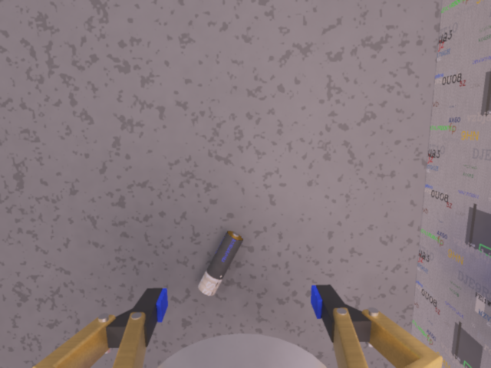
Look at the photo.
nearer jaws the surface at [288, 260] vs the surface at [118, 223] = surface at [288, 260]
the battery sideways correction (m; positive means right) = -0.014
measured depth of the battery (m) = 0.226
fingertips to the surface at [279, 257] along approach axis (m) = 0.069
